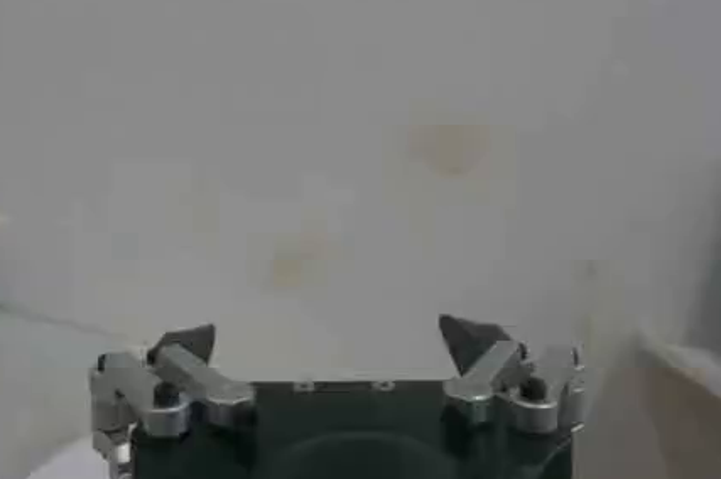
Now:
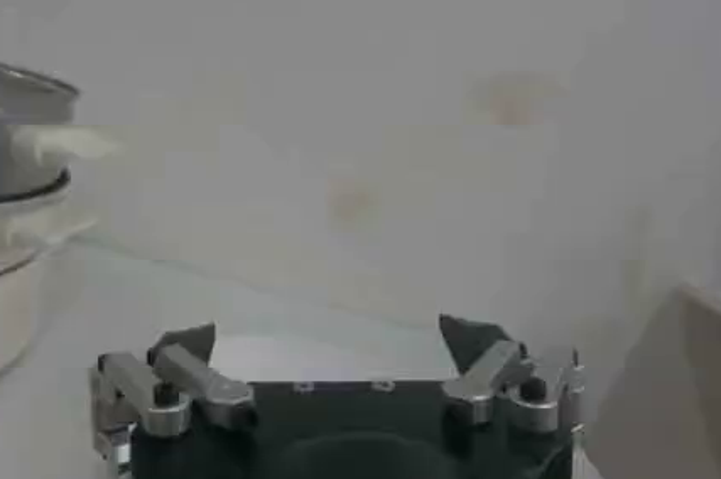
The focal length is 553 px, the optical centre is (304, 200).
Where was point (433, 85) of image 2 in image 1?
[369, 138]
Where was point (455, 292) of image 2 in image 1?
[403, 353]
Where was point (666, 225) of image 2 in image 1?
[616, 275]
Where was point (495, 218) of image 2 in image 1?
[441, 274]
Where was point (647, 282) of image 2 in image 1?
[601, 336]
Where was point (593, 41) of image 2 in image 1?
[530, 90]
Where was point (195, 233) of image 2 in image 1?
[125, 298]
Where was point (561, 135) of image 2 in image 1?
[503, 186]
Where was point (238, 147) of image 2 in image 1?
[170, 206]
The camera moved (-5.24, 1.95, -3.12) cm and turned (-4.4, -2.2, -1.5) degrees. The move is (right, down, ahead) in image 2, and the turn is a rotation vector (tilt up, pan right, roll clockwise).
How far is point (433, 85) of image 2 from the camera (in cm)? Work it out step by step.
Match in image 1: (369, 138)
Lens distortion: small
Without the rotation = (369, 138) rotated by (4.4, 2.2, 1.5) degrees = (394, 96)
Parallax in x = 394 - 433 = -39 px
Pixels from centre = 394 - 304 = 90 px
Depth = (focal length · move right - pixels from centre · move ahead) / parallax = (553 · (-5.24) - 90 · (-3.12)) / (-39) = (-2897.72 - (-280.8)) / (-39) = -2616.92 / (-39) = 67.1 cm
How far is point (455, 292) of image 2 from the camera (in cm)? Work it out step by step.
Match in image 1: (403, 353)
Lens distortion: small
Without the rotation = (403, 353) rotated by (4.4, 2.2, 1.5) degrees = (420, 312)
Parallax in x = 420 - 455 = -35 px
Pixels from centre = 420 - 304 = 116 px
Depth = (focal length · move right - pixels from centre · move ahead) / parallax = (553 · (-5.24) - 116 · (-3.12)) / (-35) = (-2897.72 - (-361.92)) / (-35) = -2535.8 / (-35) = 72.5 cm
